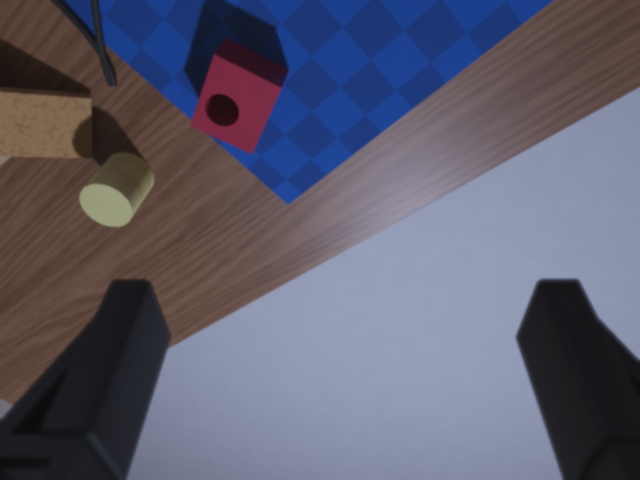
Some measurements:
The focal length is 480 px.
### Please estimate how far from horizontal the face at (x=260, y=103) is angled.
0 deg.

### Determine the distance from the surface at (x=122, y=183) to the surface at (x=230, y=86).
14.3cm.

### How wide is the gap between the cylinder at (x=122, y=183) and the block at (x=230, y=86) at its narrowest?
9.1cm.

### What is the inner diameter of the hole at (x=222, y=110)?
2.8cm.

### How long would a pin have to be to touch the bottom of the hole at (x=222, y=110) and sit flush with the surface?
3.0cm.

